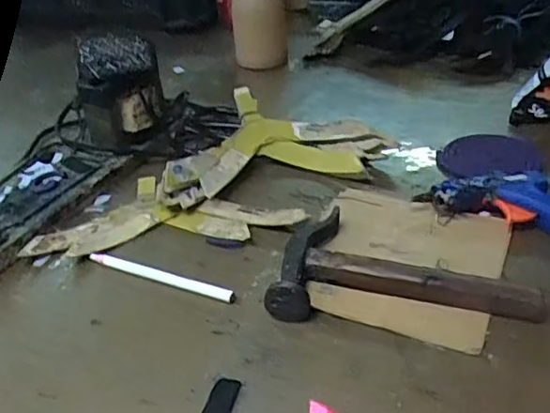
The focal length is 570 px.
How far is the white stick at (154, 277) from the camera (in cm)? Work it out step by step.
Edge pixels: (89, 255), (235, 298)
Physical size ~ 12.4 cm
Apparent size = sqrt((235 - 89)**2 + (298 - 255)**2) = 152 px
Distance = focal length * physical size / apparent size = 570 * 12.4 / 152 = 46.5 cm
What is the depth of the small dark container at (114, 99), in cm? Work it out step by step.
Edge pixels: (120, 35), (120, 149)
Physical size ~ 12.4 cm
Apparent size = 149 - 35 = 114 px
Distance = focal length * physical size / apparent size = 570 * 12.4 / 114 = 62.0 cm
